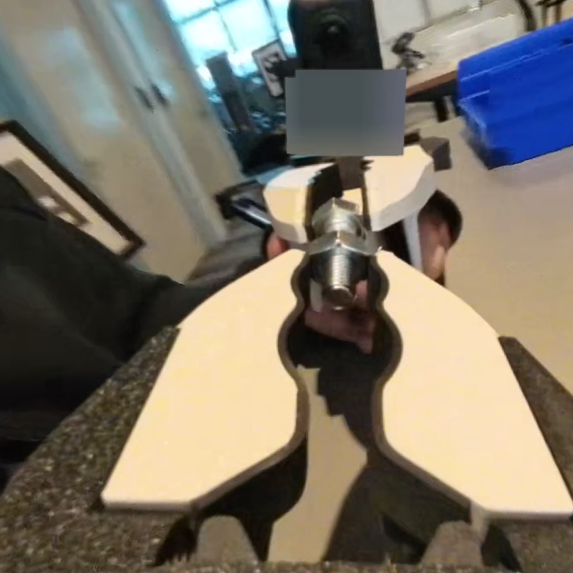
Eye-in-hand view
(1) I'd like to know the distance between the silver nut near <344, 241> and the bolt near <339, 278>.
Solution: approximately 0.5 in
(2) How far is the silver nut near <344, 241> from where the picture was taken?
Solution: approximately 5.1 in
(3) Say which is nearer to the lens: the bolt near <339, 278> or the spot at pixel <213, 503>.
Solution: the spot at pixel <213, 503>
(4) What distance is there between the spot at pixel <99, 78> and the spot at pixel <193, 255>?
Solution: approximately 48.6 in
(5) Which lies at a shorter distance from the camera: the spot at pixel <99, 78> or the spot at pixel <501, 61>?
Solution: the spot at pixel <501, 61>
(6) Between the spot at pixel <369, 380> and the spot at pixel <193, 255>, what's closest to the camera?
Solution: the spot at pixel <369, 380>
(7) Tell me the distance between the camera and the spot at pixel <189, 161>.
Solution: approximately 143.0 in
